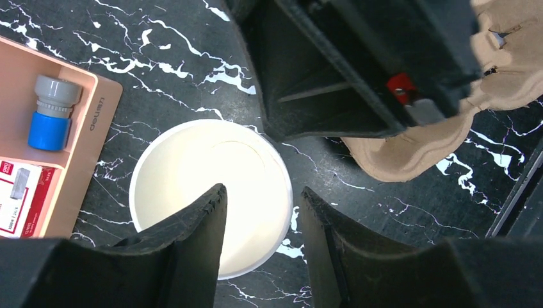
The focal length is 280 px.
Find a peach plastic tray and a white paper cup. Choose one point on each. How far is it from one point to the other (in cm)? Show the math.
Peach plastic tray: at (25, 63), depth ~ 22.2 cm
White paper cup: at (210, 152), depth ~ 16.4 cm
Difference across the image ~ 17.8 cm
Depth difference = 22.2 - 16.4 = 5.8 cm
Distance = sqrt(difference across the image**2 + depth difference**2) = sqrt(17.8**2 + 5.8**2) = 18.7 cm
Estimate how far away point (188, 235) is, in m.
0.080
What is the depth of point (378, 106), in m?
0.082
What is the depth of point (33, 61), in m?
0.227
